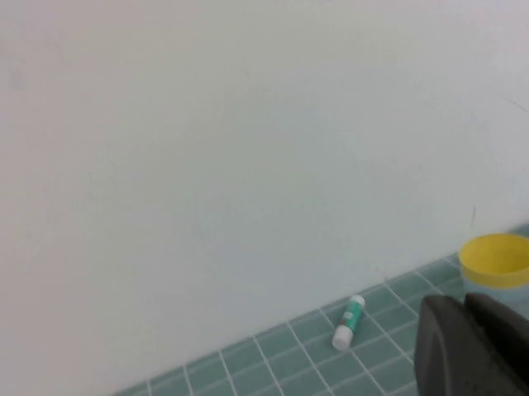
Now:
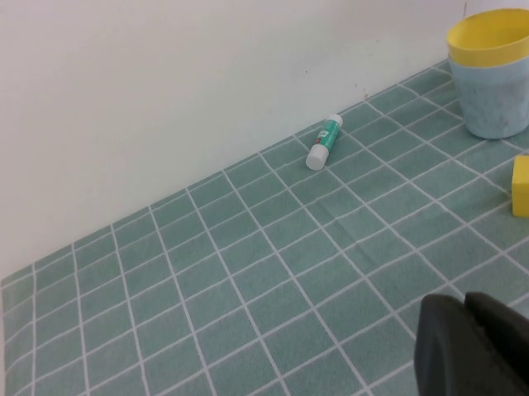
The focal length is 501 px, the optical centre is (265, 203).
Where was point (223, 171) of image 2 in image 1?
[254, 337]
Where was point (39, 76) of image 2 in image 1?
[113, 254]
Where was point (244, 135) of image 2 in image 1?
[276, 306]
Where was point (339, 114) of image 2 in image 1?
[361, 294]
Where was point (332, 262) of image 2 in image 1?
out of view
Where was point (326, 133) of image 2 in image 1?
[351, 314]
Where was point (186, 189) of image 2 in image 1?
[220, 351]
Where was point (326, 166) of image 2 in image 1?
[351, 348]
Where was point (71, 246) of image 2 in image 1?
out of view
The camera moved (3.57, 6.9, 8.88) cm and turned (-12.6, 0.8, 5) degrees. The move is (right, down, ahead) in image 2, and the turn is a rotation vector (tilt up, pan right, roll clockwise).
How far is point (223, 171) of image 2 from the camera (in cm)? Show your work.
Match in image 1: (254, 337)
Lens distortion: small
With the camera's turn undone = (254, 337) rotated by (12.6, -0.8, -5) degrees = (254, 225)
Shift in y = 225 - 171 = 54 px
Pixels from centre = 225 - 203 = 22 px
Depth = (focal length * move down - pixels from centre * move ahead) / shift = (501 * 6.9 - 22 * 8.88) / 54 = (3456.9 - 195.36) / 54 = 3261.54 / 54 = 60.4 cm
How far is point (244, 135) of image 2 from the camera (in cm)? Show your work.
Match in image 1: (276, 306)
Lens distortion: small
With the camera's turn undone = (276, 306) rotated by (12.6, -0.8, -5) degrees = (273, 194)
Shift in y = 194 - 135 = 59 px
Pixels from centre = 194 - 203 = -9 px
Depth = (focal length * move down - pixels from centre * move ahead) / shift = (501 * 6.9 - (-9) * 8.88) / 59 = (3456.9 - (-79.92)) / 59 = 3536.82 / 59 = 59.9 cm
